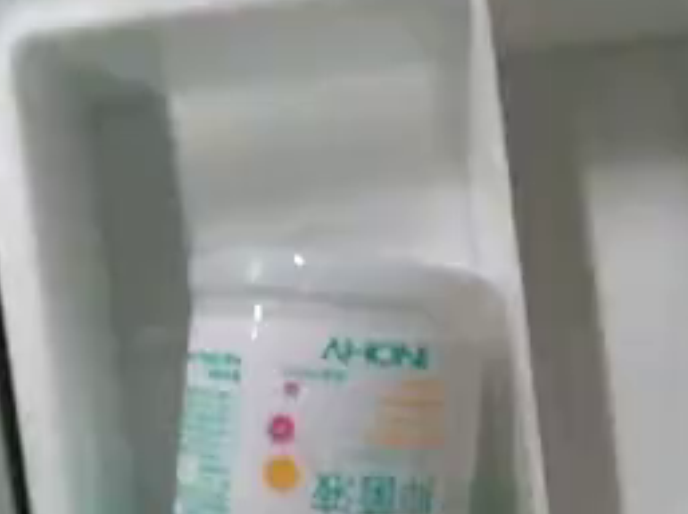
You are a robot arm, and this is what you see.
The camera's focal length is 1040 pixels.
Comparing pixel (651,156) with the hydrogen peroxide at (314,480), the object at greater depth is pixel (651,156).
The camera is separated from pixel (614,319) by 178 mm.
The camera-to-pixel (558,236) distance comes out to 180 mm.
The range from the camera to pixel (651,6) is 169 mm.
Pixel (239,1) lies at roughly 151 mm from the camera.
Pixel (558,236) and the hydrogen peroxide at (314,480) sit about 71 mm from each other.
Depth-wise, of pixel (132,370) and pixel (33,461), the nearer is pixel (33,461).
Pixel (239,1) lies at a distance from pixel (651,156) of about 75 mm.
